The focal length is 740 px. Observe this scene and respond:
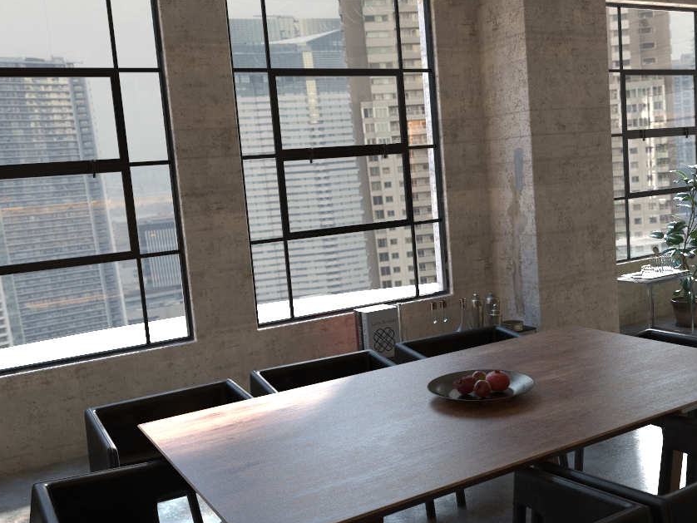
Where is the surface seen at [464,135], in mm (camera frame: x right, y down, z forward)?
(987, -1067, 6243)

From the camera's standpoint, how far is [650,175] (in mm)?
7470

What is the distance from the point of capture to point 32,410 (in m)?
4.77

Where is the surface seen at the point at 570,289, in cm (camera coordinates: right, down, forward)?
(187, 24, 615)

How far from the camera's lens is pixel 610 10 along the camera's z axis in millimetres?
7068

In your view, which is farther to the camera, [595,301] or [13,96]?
[595,301]

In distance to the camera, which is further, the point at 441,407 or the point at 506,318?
the point at 506,318

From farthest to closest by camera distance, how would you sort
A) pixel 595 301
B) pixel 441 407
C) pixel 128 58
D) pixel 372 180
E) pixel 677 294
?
pixel 677 294
pixel 595 301
pixel 372 180
pixel 128 58
pixel 441 407

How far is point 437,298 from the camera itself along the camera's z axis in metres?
6.21

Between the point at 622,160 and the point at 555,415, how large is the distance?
17.2ft

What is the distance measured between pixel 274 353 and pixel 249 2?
258 centimetres

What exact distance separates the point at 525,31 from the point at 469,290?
2.18 m

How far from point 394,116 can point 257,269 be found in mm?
1695

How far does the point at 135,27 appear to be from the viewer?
5.00 meters

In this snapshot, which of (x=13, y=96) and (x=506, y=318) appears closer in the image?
(x=13, y=96)

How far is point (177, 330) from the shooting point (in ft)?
17.2

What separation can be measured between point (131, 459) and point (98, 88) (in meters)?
2.61

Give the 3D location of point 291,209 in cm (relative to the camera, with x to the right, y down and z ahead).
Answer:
(-43, -40, 561)

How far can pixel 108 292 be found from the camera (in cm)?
502

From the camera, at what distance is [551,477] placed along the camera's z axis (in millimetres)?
2265

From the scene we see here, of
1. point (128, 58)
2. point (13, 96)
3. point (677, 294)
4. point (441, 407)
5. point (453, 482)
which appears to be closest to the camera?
point (453, 482)

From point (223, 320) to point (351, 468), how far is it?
10.2 feet

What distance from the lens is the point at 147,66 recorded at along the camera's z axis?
199 inches
